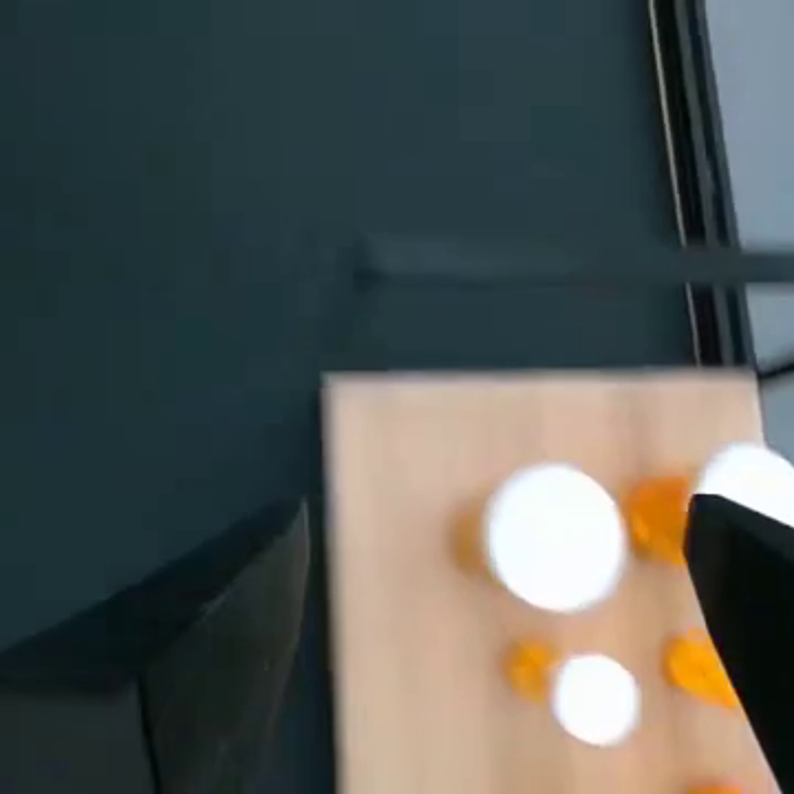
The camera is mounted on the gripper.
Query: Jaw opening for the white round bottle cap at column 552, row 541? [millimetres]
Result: 45 millimetres
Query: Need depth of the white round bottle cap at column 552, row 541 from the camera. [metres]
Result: 0.227 metres
